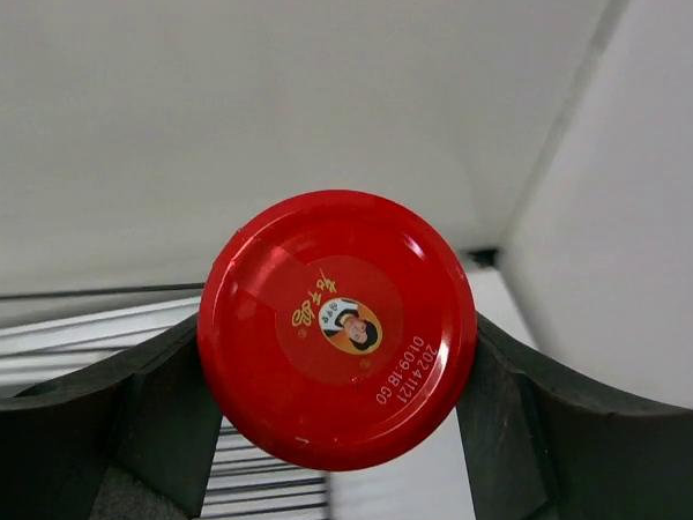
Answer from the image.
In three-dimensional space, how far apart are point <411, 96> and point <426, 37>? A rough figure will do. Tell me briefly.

As the crow flies, point <411, 96> to point <426, 37> is 6 cm.

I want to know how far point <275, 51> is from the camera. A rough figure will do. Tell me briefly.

Measured from the camera, point <275, 51> is 38 cm away.

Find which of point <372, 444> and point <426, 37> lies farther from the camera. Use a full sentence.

Between point <372, 444> and point <426, 37>, the more distant from the lens is point <426, 37>.

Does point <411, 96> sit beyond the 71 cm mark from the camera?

Nope.

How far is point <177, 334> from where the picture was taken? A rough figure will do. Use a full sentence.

In this image, the depth of point <177, 334> is roughly 11 cm.

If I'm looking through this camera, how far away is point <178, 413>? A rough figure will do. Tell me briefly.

The photo places point <178, 413> at a depth of 10 cm.

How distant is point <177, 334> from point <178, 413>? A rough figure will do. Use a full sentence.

Point <177, 334> lies at a distance from point <178, 413> of about 2 cm.

